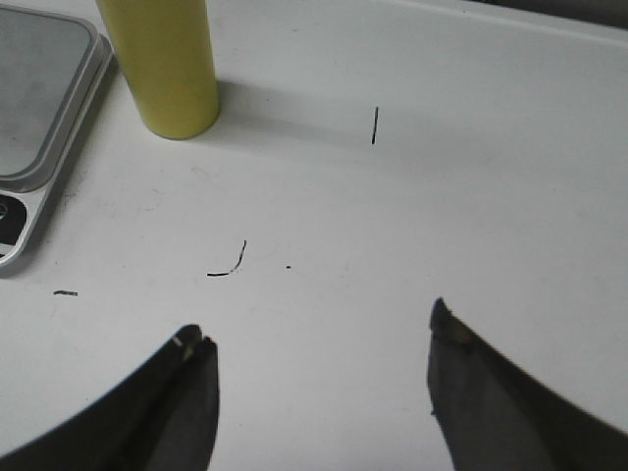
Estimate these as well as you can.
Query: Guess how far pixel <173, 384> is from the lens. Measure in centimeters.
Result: 8.7
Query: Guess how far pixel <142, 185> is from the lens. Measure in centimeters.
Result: 36.1
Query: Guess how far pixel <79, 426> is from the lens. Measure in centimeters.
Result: 7.3
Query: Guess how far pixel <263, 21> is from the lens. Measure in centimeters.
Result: 44.4
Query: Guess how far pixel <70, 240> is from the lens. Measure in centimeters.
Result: 33.8
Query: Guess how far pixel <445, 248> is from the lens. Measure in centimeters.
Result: 36.1
